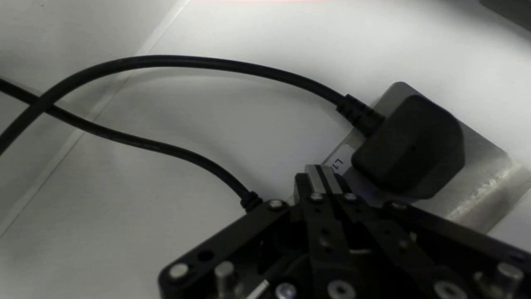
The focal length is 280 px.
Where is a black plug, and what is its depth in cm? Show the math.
Position in the image: (408, 150)
Edges: (381, 189), (451, 114)
Size in the image = √((451 − 381)² + (189 − 114)²) = 103 px
Real size ≈ 4.9 cm
Distance from the camera = focal length × real size / size in the image = 280 × 4.9 / 103 = 13.3 cm
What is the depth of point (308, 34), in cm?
18.9
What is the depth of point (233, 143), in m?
0.196
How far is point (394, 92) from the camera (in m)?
0.166
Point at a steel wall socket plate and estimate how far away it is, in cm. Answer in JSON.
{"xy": [477, 165], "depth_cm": 15.0}
